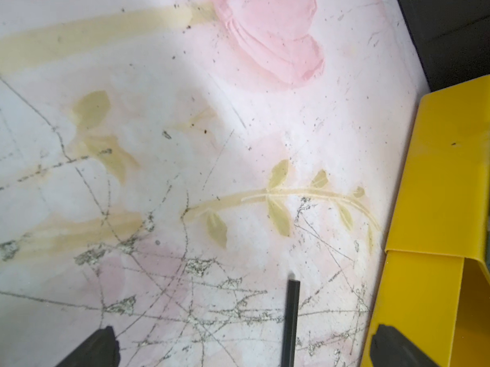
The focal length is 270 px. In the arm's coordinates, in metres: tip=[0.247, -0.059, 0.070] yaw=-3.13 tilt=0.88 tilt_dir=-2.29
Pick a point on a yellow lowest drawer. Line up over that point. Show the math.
Yellow lowest drawer: pixel (441, 301)
Spot straight below the gripper: (177, 310)
Gap right in the picture ≈ 0.189 m
Gap up in the picture ≈ -0.013 m (measured parallel to the ground, though from here the point appears above the landing spot)
Picture right, in the arm's axes = (cos(yaw), sin(yaw)) = (cos(-3.13), sin(-3.13)) = (-1.000, -0.012)
Picture up, in the arm's axes = (-sin(yaw), cos(yaw)) = (0.012, -1.000)
Move = gap right × picture right + gap up × picture up = 0.189 × (-1.000, -0.012) + (-0.013) × (0.012, -1.000) = (-0.189, 0.011) m
Goal = tip + move = (0.247, -0.059) + (-0.189, 0.011) = (0.058, -0.048) m
Distance to move = √((-0.189)² + 0.011²) = 0.189 m
Lined up to begin with (within 0.02 m)? 0.189 ≥ 0.02, so no
